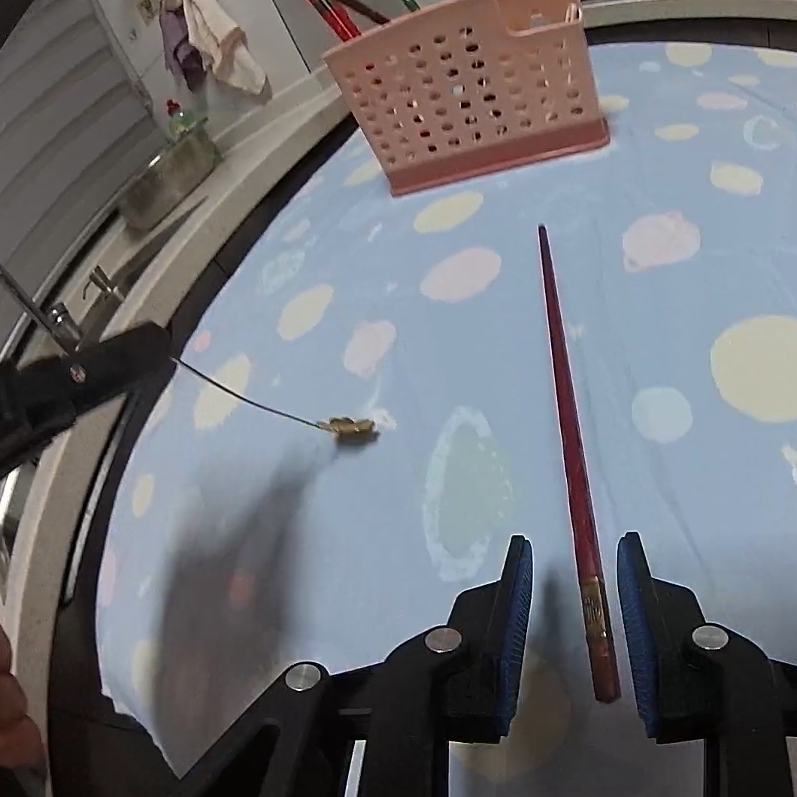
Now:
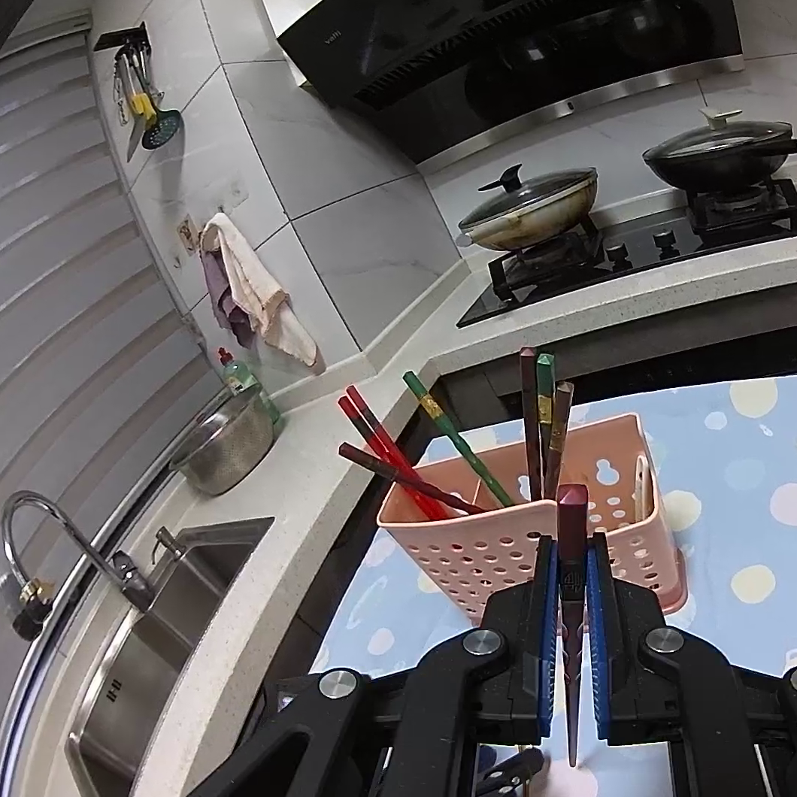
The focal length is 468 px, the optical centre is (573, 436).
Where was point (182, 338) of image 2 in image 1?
[130, 104]
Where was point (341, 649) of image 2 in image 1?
[254, 258]
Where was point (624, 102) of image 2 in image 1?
out of view
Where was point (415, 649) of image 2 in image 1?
[328, 227]
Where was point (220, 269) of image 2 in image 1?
[180, 22]
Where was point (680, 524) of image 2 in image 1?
[607, 109]
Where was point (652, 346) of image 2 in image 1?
hidden
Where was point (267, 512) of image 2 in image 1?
[201, 200]
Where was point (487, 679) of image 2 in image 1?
on the gripper
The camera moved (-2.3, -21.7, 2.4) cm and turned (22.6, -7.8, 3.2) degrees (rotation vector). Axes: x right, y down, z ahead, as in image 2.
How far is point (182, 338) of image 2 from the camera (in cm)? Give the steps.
Same point in image 1: (130, 104)
Lens distortion: too large to triangulate
Depth ≈ 81.8 cm
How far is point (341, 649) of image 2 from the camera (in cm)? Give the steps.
Same point in image 1: (254, 258)
Lens distortion: too large to triangulate
Depth ≈ 39.5 cm
